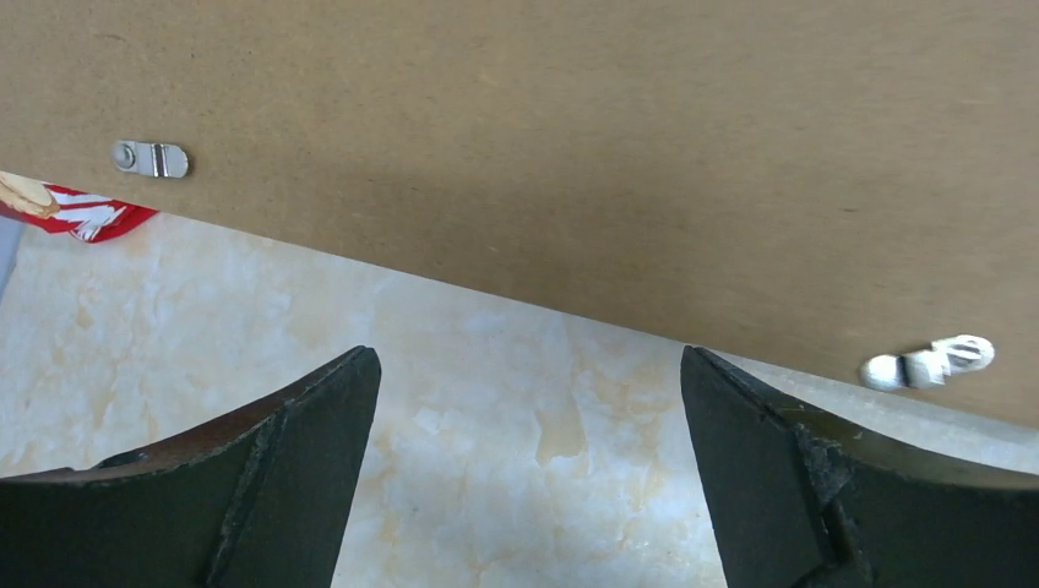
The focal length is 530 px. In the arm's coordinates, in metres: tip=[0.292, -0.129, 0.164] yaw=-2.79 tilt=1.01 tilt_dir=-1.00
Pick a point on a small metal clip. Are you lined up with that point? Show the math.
Small metal clip: pixel (961, 354)
Going straight down, the gripper lands at: (614, 356)
Error right in the image ≈ 0.096 m
Error up in the image ≈ 0.003 m
Image right, in the arm's axes = (cos(yaw), sin(yaw)) = (cos(-2.79), sin(-2.79)) = (-0.939, -0.344)
Image up, in the arm's axes = (-sin(yaw), cos(yaw)) = (0.344, -0.939)
Move = error right × image right + error up × image up = 0.096 × (-0.939, -0.344) + 0.003 × (0.344, -0.939) = (-0.089, -0.036) m
Goal = tip + move = (0.292, -0.129) + (-0.089, -0.036) = (0.203, -0.165) m
Distance to move = √((-0.089)² + (-0.036)²) = 0.096 m
Lined up (within 0.02 m)? 0.096 ≥ 0.02, so no
